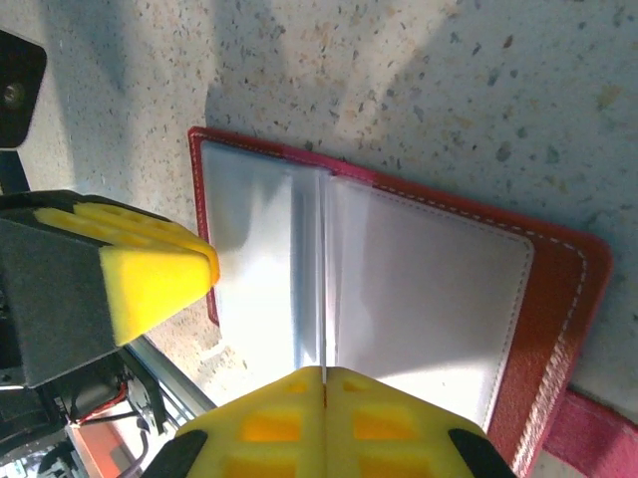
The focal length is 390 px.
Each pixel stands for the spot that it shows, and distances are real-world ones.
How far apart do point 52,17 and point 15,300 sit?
239 mm

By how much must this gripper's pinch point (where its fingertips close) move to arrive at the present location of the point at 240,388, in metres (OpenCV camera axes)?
(-0.049, 0.052, 0.138)

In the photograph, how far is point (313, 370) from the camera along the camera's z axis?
86mm

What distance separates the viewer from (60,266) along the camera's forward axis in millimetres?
124

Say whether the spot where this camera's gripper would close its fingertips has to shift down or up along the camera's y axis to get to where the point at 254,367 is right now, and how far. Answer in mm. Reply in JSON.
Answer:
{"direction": "down", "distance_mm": 32}

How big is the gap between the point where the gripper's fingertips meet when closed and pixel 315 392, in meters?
0.02

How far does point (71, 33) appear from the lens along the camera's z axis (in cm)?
24.8

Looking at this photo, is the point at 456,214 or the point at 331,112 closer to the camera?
the point at 456,214

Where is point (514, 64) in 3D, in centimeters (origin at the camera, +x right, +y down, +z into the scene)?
(4.0, -3.7, 8.0)

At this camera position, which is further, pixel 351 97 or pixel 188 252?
pixel 188 252

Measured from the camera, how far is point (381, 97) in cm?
10.4

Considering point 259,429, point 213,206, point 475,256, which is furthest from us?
point 213,206

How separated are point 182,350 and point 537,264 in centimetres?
26.0

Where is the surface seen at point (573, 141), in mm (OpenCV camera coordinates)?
(50, -20, 77)

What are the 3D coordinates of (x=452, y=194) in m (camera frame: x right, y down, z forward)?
(0.033, -0.012, 0.097)

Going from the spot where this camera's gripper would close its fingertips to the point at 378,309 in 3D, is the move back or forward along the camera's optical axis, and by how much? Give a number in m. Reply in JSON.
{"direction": "forward", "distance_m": 0.026}

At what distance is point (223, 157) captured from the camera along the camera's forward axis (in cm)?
14.9

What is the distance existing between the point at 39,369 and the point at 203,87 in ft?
0.40

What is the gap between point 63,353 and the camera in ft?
0.43

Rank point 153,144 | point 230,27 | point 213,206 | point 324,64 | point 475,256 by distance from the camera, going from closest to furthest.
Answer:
point 475,256 → point 324,64 → point 230,27 → point 213,206 → point 153,144

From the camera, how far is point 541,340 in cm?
8.8

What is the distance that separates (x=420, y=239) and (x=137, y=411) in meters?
0.45

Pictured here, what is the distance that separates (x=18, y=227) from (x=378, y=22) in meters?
0.12

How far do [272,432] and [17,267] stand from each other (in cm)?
10.4

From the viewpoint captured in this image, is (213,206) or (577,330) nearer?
(577,330)

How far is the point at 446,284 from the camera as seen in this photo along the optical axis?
0.330 ft

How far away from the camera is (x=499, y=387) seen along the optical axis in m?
0.10
